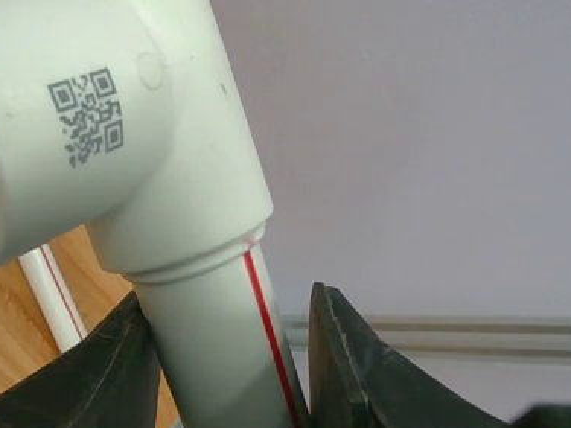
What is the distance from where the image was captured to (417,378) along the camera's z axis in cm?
9.3

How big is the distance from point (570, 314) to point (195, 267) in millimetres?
543

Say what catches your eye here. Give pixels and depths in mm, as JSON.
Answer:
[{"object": "tee socket", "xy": [19, 192], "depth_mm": 84}, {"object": "QR code", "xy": [86, 118], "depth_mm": 90}]

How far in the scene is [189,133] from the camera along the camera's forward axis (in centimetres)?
10.6

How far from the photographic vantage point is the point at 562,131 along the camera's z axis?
19.08 inches

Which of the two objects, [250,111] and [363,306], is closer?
[250,111]

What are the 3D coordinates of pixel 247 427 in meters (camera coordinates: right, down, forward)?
(-0.007, 0.040, 0.123)

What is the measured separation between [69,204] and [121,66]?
0.071 ft

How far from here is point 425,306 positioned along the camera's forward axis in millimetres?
651

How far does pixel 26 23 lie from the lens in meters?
0.086

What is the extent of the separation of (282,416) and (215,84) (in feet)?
0.208

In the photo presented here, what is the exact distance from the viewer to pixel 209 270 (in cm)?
11.4

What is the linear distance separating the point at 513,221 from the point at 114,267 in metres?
0.486

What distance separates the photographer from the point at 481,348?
61.7 centimetres

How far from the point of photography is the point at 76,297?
0.541 meters

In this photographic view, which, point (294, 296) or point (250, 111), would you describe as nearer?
point (250, 111)

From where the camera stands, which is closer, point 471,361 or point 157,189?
point 157,189

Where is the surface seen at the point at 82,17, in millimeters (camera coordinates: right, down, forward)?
(-29, -28, 92)
